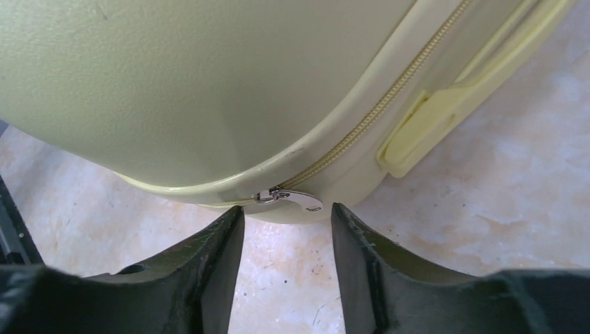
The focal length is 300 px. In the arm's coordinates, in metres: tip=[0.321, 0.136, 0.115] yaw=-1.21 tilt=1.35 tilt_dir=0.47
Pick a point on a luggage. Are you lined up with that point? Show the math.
Luggage: at (209, 83)
Spot straight below the gripper: (287, 210)
Gap right in the image ≈ 0.008 m (measured parallel to the ground, though from here the point appears left of the landing spot)
Gap up in the image ≈ 0.018 m
Image right, in the arm's axes = (cos(yaw), sin(yaw)) = (cos(-1.21), sin(-1.21)) = (0.353, -0.936)
Image up, in the arm's axes = (-sin(yaw), cos(yaw)) = (0.936, 0.353)
Move = gap right × image right + gap up × image up = 0.008 × (0.353, -0.936) + 0.018 × (0.936, 0.353) = (0.020, -0.001) m
Goal = tip + move = (0.321, 0.136) + (0.020, -0.001) = (0.341, 0.135) m
Length of the move = √(0.020² + (-0.001)²) = 0.02002 m
Lined up (within 0.02 m)? 0.02002 ≥ 0.02, so no
